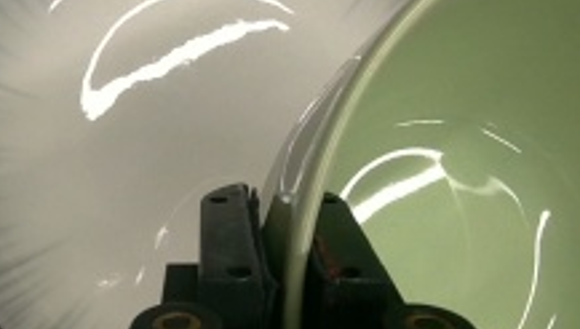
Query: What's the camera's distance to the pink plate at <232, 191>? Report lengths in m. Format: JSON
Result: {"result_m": null}
